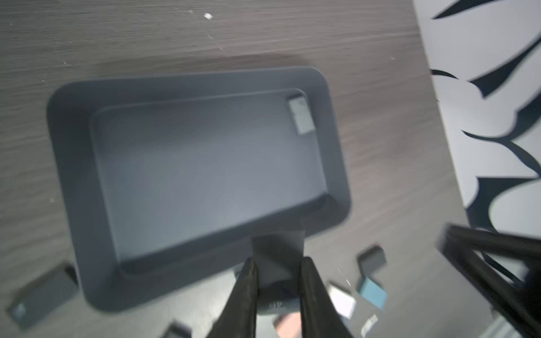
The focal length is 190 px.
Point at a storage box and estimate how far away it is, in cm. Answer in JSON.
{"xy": [70, 176], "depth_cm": 16.2}
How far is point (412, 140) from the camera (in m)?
0.35
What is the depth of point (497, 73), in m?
0.34
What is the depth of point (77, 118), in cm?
17.8
